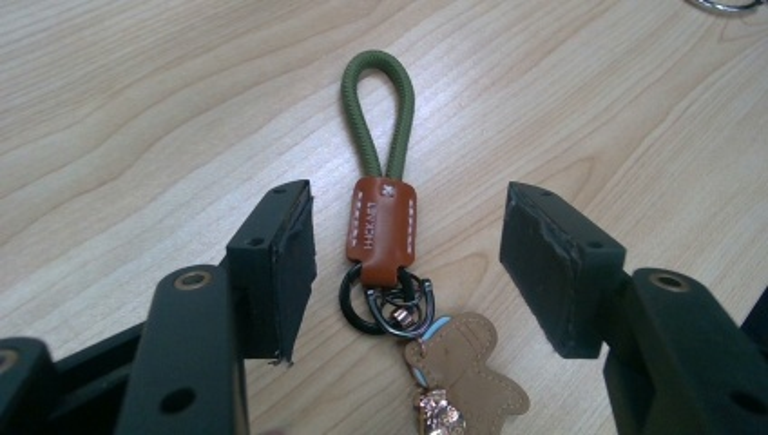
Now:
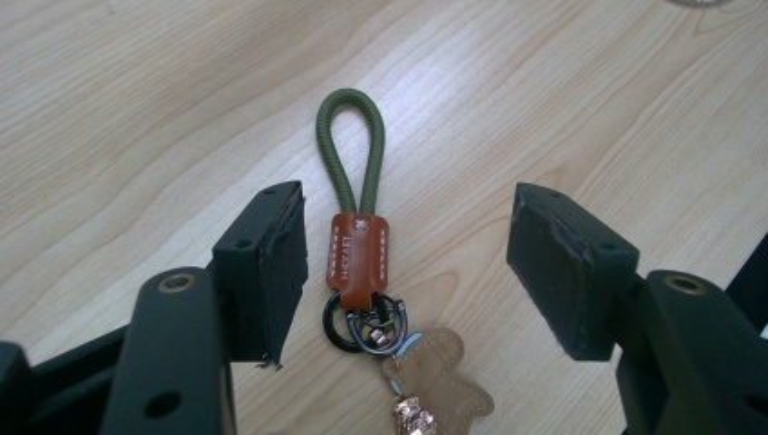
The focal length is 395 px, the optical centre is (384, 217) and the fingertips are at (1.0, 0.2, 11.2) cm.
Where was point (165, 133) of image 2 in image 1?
[171, 77]
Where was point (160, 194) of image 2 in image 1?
[159, 142]
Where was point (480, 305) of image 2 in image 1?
[512, 291]
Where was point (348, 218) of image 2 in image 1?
[375, 182]
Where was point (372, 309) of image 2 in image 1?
[396, 285]
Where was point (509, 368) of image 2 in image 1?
[543, 363]
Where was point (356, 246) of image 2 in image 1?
[382, 214]
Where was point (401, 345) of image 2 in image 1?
[427, 328]
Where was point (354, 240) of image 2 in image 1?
[380, 206]
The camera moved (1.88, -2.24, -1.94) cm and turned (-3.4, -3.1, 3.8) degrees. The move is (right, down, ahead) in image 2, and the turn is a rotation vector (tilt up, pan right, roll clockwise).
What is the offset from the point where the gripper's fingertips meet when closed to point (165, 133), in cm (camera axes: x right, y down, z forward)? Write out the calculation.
Match in image 1: (171, 77)
Lens distortion: small
Corrected for the turn = (171, 77) rotated by (3.4, 3.1, -3.8) degrees = (184, 68)
Shift in y = 68 − 133 = -65 px
Pixels from centre = 68 − 217 = -149 px
Depth = (focal length × move down − pixels from centre × move ahead) / shift = (395 × (-2.24) − (-149) × (-1.94)) / (-65) = (-884.8 − 289.06) / (-65) = -1173.86 / (-65) = 18.1 cm
Right of the camera = (x − centre x) × depth / focal length = (165 − 384) × 18.1 / 395 = -10.0 cm
Down from the camera = (y − centre y) × depth / focal length = (133 − 217) × 18.1 / 395 = -3.8 cm
From the fingertips = (right, down, depth) − fingertips = (-10.0, -3.8, 18.1) − (1.0, 0.2, 11.2) = (-11.0, -4.0, 6.9) cm
Would the fingertips close on that exact spot? no
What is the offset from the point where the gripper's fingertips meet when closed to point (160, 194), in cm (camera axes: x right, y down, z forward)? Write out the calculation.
Match in image 1: (159, 142)
Lens distortion: small
Corrected for the turn = (159, 142) rotated by (3.4, 3.1, -3.8) degrees = (179, 134)
Shift in y = 134 − 194 = -60 px
Pixels from centre = 134 − 217 = -83 px
Depth = (focal length × move down − pixels from centre × move ahead) / shift = (395 × (-2.24) − (-83) × (-1.94)) / (-60) = (-884.8 − 161.02) / (-60) = -1045.82 / (-60) = 17.4 cm
Right of the camera = (x − centre x) × depth / focal length = (160 − 384) × 17.4 / 395 = -9.9 cm
Down from the camera = (y − centre y) × depth / focal length = (194 − 217) × 17.4 / 395 = -1.0 cm
From the fingertips = (right, down, depth) − fingertips = (-9.9, -1.0, 17.4) − (1.0, 0.2, 11.2) = (-10.9, -1.2, 6.2) cm
Would the fingertips close on that exact spot? no
